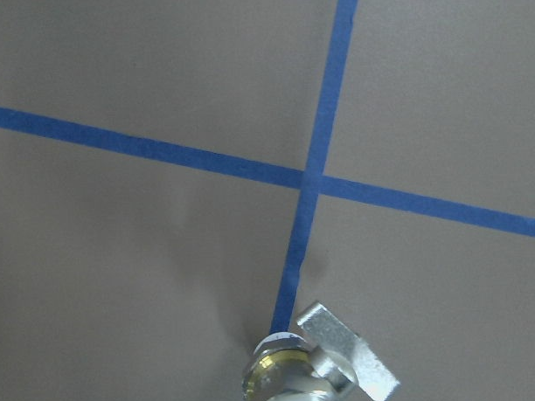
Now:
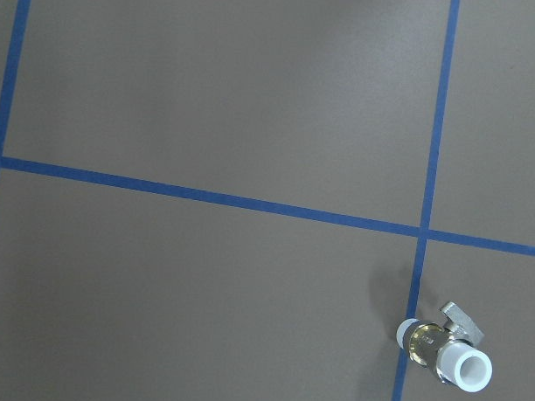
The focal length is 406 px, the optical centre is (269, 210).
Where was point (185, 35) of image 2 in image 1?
out of view
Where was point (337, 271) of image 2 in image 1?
[141, 243]
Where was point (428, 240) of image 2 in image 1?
[320, 196]
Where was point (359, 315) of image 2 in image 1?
[183, 323]
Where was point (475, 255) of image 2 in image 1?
[414, 228]
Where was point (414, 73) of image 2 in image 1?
out of view
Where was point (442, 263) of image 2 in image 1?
[347, 239]
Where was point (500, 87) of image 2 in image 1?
out of view
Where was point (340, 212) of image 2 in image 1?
[146, 134]
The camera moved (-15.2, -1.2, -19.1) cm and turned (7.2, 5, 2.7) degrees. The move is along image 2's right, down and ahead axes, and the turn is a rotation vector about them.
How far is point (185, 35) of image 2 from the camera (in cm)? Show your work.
Match in image 1: out of view, so can't triangulate
Depth by eye ≈ 37.2 cm
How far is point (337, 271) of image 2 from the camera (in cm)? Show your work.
Match in image 1: (141, 243)
Lens distortion: small
With the camera's turn undone = (141, 243) rotated by (-7.2, -5, -2.7) degrees = (101, 304)
Disparity in x = 101 − 337 = -236 px
Pixels from centre = 101 − 269 = -168 px
Depth = (focal length × move right − pixels from centre × move ahead) ÷ disparity = (406 × (-15.2) − (-168) × (-19.1)) ÷ (-236) = (-6171.2 − 3208.8) ÷ (-236) = -9380 ÷ (-236) = 39.7 cm
